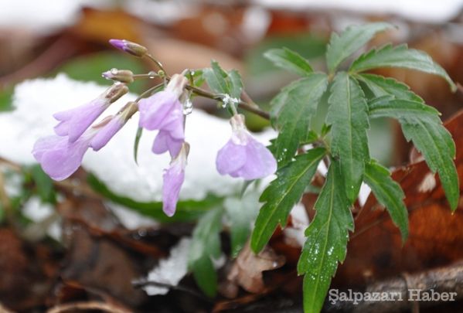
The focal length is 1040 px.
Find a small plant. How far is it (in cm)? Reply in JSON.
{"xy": [287, 146], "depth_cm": 24.1}
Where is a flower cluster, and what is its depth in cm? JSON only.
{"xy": [151, 118], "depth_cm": 21.3}
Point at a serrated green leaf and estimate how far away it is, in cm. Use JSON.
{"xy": [349, 130], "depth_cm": 23.6}
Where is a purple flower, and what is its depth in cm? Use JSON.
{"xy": [165, 116], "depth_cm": 21.5}
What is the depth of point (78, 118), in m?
0.230
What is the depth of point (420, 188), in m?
0.264
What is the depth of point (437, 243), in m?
0.267
